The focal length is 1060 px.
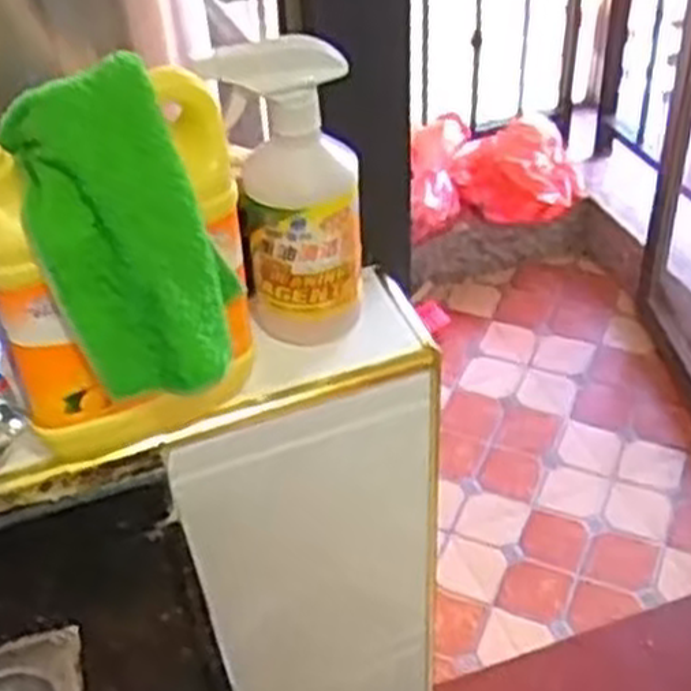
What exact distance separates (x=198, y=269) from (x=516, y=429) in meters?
1.470

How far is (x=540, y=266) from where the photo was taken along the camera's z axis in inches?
93.52

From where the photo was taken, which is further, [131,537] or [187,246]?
[131,537]

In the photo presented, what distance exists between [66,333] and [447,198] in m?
1.785

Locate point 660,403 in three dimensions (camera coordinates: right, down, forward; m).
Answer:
(0.595, 0.109, 2.047)

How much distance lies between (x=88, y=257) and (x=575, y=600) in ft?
4.240

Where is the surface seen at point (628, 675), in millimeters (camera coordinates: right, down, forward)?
(406, 473, 1562)

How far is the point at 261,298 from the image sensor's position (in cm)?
72.7

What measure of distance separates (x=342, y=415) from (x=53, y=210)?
0.858ft

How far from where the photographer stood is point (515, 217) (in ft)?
7.667

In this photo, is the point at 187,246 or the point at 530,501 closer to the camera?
the point at 187,246

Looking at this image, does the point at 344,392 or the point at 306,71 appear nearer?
the point at 306,71

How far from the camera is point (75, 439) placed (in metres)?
0.638

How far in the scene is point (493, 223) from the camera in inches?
91.90

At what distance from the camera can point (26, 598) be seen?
2.159 feet

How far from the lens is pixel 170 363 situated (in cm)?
58.0

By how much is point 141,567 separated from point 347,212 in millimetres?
263

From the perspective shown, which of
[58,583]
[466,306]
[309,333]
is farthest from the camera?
[466,306]

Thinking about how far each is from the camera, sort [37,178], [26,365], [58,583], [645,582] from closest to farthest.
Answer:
[37,178] < [26,365] < [58,583] < [645,582]

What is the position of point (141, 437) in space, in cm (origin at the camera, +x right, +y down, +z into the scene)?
(-12.8, 5.8, 66.2)

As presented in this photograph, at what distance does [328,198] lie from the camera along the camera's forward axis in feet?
2.239

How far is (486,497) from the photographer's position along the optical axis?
1833 millimetres

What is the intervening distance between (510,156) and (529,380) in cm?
57.4
